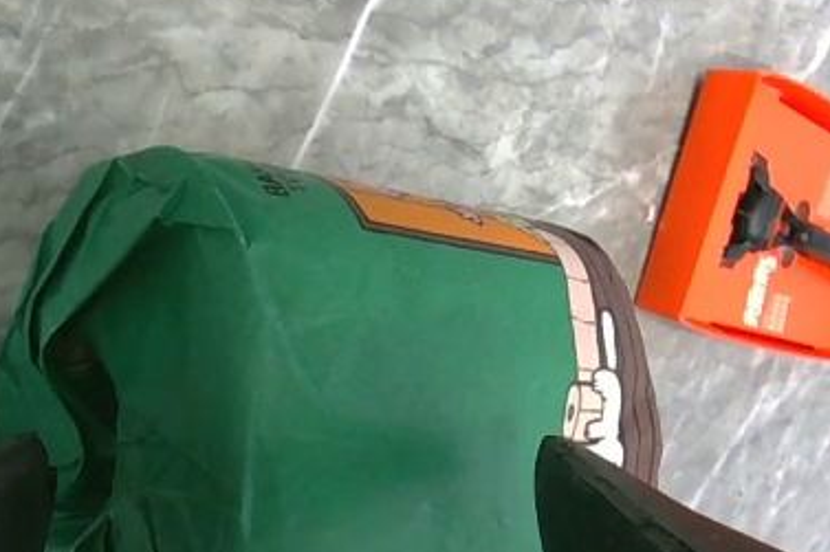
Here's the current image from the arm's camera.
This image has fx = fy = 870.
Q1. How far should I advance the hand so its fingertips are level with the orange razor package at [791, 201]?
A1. About 208mm.

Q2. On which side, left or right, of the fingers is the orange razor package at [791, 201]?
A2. Right.

